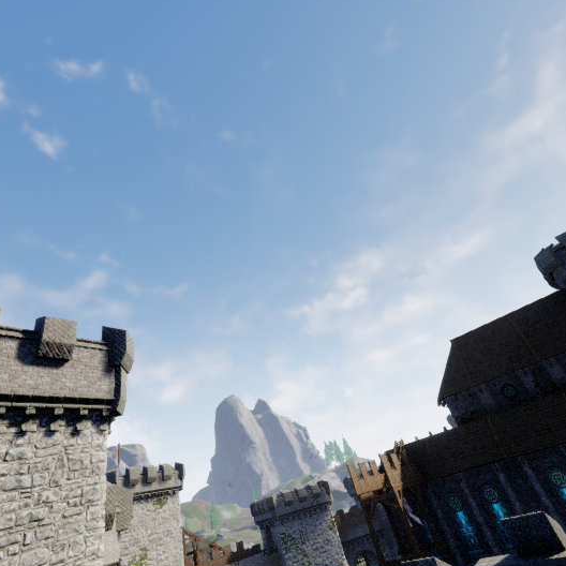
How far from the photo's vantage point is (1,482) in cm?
1161

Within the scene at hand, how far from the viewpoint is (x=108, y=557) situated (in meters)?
17.3

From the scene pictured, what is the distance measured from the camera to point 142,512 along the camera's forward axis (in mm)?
44334

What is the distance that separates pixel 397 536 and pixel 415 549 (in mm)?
4847

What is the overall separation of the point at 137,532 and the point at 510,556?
45630 millimetres

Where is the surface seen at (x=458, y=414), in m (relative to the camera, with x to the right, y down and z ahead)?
(16.77, 12.63, 34.89)

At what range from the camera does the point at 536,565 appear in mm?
10887

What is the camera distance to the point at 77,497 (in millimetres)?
13090

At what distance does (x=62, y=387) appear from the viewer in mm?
14210

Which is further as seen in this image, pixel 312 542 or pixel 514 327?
pixel 312 542

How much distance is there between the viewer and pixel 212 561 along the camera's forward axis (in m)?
49.7

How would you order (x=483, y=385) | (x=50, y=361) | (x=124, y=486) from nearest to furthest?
(x=50, y=361), (x=483, y=385), (x=124, y=486)

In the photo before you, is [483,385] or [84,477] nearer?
[84,477]

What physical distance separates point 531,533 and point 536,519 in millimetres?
463

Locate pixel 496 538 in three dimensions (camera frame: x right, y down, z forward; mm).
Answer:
(16380, 19715, 28506)

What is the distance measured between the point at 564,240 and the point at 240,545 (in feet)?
188

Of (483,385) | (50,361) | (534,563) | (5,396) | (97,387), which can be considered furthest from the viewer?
(483,385)

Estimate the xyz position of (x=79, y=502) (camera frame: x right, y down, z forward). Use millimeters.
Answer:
(-7833, 8359, 13079)

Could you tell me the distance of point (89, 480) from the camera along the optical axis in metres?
13.7

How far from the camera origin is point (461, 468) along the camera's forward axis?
30.7 metres

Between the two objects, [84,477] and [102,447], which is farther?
[102,447]

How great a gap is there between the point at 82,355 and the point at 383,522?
66.6 metres

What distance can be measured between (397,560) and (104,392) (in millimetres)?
24655
